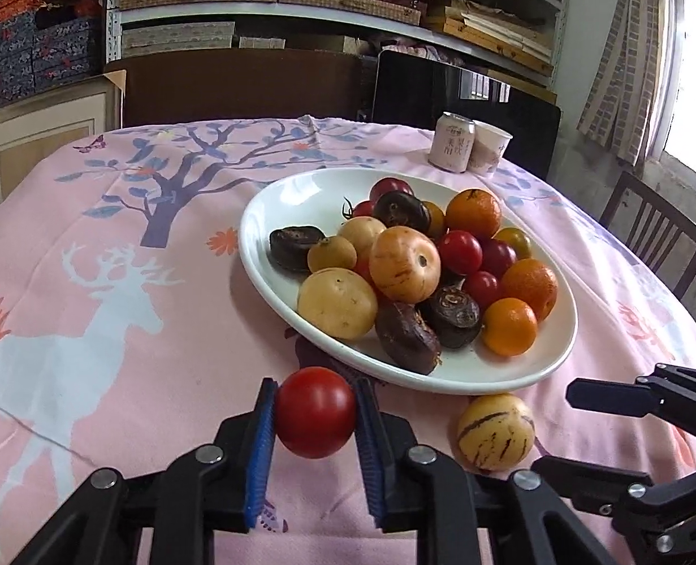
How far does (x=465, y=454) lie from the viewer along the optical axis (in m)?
0.148

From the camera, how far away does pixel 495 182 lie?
52.3 centimetres

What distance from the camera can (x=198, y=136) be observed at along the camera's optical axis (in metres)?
0.472

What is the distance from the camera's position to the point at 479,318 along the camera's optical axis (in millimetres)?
198

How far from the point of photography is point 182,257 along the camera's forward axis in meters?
0.236

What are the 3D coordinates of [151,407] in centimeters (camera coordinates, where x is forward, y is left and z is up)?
(13.9, 9.3, -5.9)

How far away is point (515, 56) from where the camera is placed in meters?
1.164

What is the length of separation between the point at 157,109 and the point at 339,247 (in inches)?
43.27

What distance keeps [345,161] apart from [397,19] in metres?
1.008

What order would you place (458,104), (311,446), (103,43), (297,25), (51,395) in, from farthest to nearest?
1. (458,104)
2. (297,25)
3. (103,43)
4. (51,395)
5. (311,446)

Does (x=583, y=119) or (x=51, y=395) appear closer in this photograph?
(x=51, y=395)

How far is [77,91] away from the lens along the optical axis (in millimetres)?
743

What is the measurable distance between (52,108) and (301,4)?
0.902 meters

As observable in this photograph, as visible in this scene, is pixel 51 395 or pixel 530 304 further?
pixel 530 304

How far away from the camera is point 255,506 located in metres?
0.064

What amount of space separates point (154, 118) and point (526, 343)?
1201mm

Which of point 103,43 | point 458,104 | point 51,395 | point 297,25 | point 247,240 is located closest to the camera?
point 51,395

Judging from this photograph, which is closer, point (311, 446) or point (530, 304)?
point (311, 446)

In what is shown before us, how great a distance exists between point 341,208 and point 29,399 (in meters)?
0.280

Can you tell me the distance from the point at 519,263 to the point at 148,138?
20.63 inches

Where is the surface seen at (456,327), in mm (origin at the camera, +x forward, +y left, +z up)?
(191, -62, -25)

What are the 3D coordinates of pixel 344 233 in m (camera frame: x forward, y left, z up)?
(0.232, 0.002, 0.033)

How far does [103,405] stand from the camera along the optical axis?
0.130m
